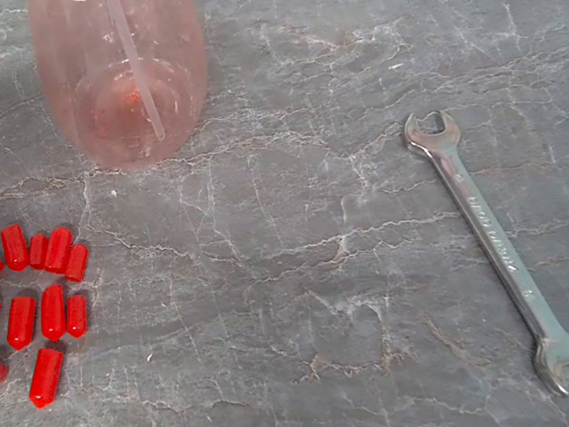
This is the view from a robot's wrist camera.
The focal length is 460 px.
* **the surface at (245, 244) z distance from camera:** 24.2 centimetres
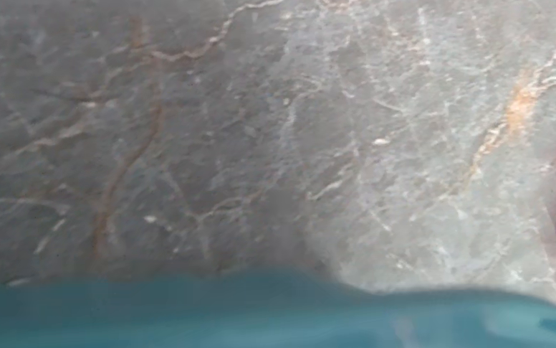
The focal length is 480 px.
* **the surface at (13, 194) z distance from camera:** 9.1 centimetres
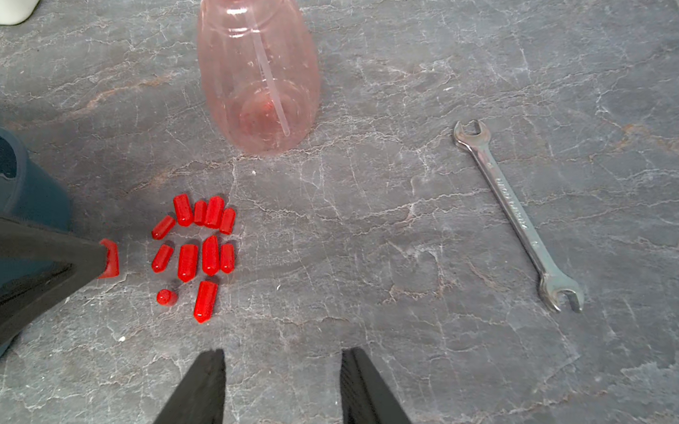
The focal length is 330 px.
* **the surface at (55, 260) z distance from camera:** 13.3 centimetres
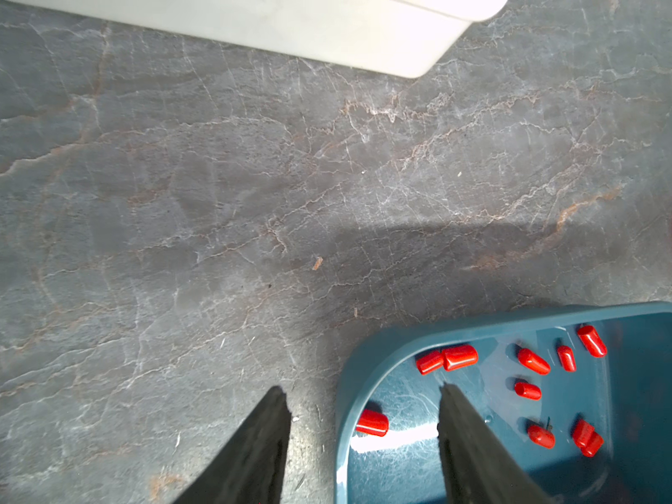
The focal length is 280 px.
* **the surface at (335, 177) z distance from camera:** 18.3 centimetres
